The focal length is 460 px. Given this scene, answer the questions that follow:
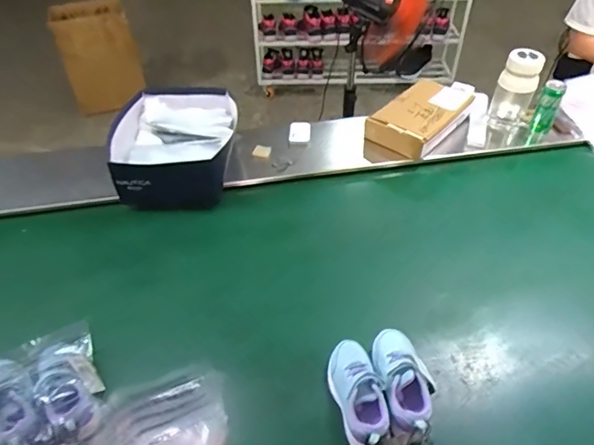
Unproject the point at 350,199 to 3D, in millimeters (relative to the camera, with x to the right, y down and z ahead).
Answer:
(125, -54, 1062)

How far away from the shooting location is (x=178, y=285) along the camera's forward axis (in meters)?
0.988

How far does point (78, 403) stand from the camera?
0.701 metres

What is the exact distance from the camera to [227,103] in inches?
47.65

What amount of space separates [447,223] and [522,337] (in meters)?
0.321

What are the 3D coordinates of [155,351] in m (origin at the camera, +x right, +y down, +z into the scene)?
(-0.279, 0.254, 0.907)

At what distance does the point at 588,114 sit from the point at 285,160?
2.689ft

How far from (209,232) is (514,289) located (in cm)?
67.5

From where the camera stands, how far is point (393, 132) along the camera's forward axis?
1.153 meters

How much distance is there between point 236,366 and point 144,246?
0.334m

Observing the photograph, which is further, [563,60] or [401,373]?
[563,60]

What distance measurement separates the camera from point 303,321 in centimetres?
96.5

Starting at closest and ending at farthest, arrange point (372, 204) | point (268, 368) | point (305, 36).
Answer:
1. point (268, 368)
2. point (372, 204)
3. point (305, 36)

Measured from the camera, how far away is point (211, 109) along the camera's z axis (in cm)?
120.8

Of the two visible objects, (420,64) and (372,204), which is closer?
(372,204)

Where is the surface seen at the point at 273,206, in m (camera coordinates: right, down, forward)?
(-0.055, -0.036, 1.069)

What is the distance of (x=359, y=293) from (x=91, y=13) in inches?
53.82

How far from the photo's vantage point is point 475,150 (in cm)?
123.2

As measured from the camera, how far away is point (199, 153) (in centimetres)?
117.2

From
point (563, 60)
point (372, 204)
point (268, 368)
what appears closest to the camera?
point (268, 368)

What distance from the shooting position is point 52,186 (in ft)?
3.398

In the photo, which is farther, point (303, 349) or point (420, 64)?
point (420, 64)

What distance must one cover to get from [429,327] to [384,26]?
3.666 feet
